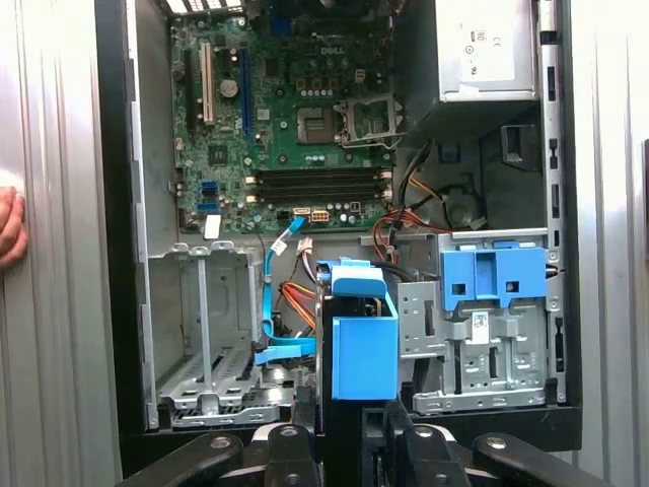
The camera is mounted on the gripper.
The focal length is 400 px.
The z-distance from the camera to the disk at column 362, row 350 is 12 cm.
Seen from the camera, the empty grey drive cage at column 207, row 325 lies at a depth of 32 cm.
Of the surface at column 473, row 143 and the blue clip at column 494, row 279, the more remote from the camera is the surface at column 473, row 143.
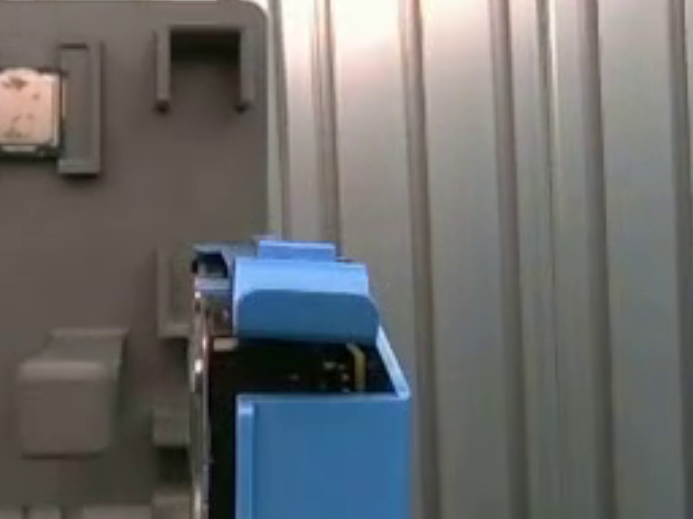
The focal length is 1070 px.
The z-distance from the camera to the disk at column 304, row 444 is 11 cm.
Seen from the camera, the small chip at column 20, row 109 lies at a depth of 43 cm.
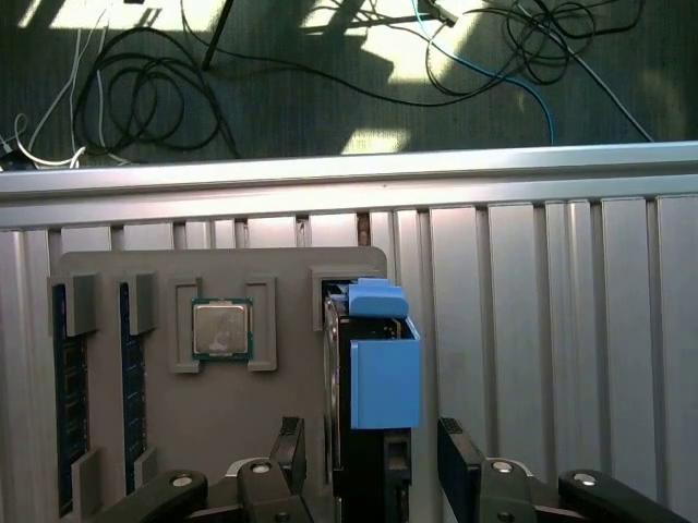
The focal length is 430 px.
The z-distance from the camera to the surface at column 426, row 144 is 114 cm.
Seen from the camera, the disk at column 382, row 376 lies at a depth of 13 cm.
